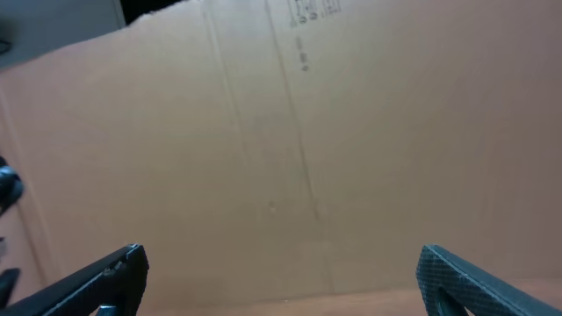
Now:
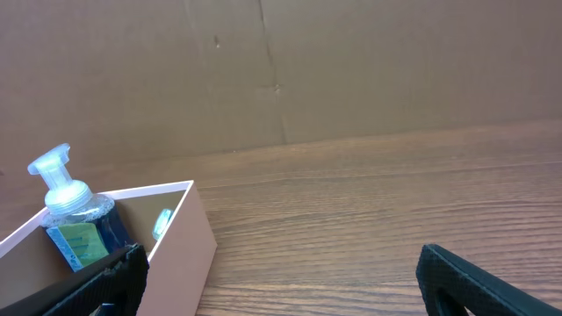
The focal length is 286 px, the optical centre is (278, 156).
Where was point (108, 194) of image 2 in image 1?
out of view
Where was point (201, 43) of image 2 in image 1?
[260, 207]
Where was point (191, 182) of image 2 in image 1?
out of view
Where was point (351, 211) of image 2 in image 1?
out of view
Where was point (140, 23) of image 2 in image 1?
[213, 192]
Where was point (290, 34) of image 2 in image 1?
[333, 200]
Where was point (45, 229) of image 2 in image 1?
out of view
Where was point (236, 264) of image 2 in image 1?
out of view
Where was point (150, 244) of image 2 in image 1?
out of view
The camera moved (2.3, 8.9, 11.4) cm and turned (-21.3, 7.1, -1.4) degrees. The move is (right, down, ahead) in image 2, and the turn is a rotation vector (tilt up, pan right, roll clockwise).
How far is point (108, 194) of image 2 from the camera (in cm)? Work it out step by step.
Match in image 1: out of view, so can't triangulate
Depth ≈ 35.0 cm
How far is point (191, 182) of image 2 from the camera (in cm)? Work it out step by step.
Match in image 1: out of view, so can't triangulate
Depth ≈ 33.4 cm
